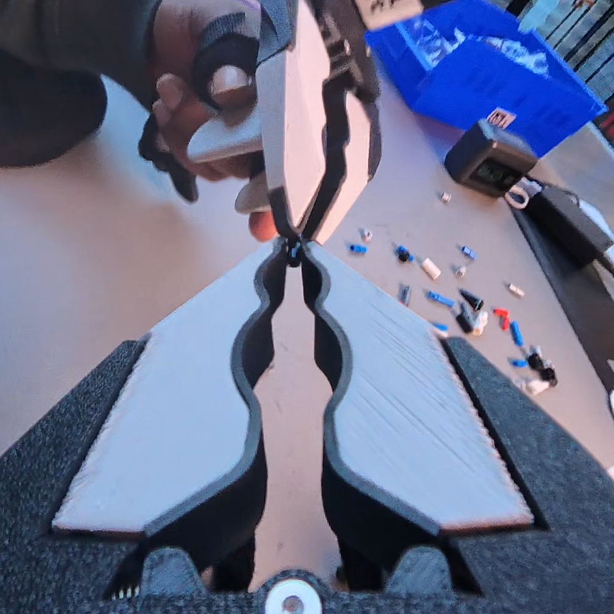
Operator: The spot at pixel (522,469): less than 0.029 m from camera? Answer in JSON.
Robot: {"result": false}
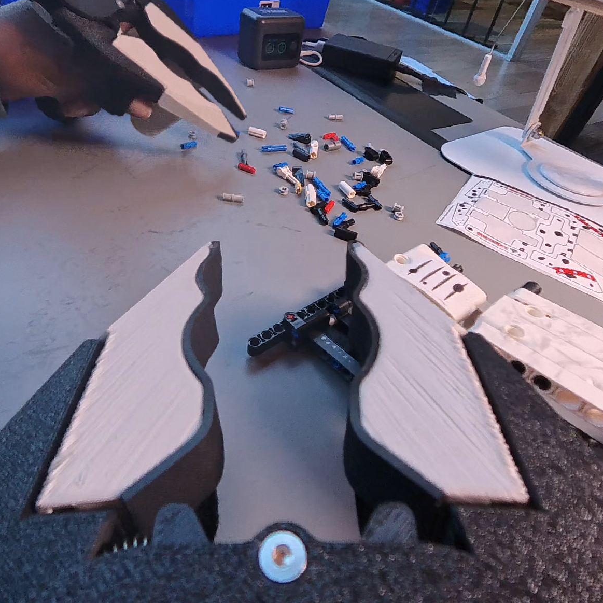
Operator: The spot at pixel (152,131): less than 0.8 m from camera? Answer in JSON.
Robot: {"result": true}
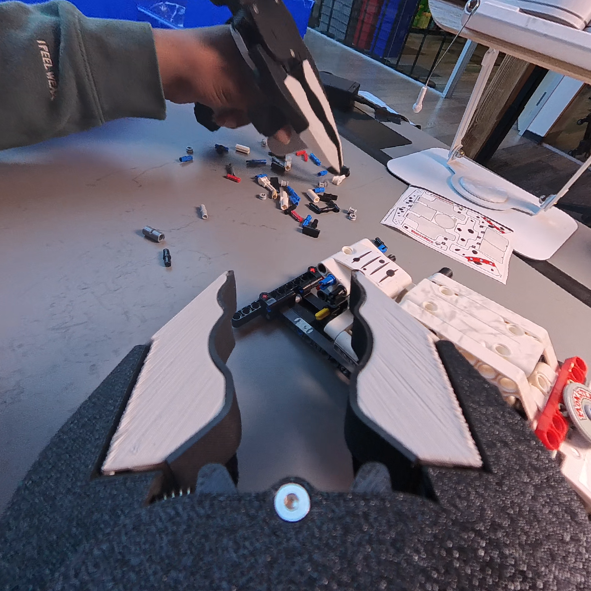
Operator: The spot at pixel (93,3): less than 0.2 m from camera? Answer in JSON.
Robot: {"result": false}
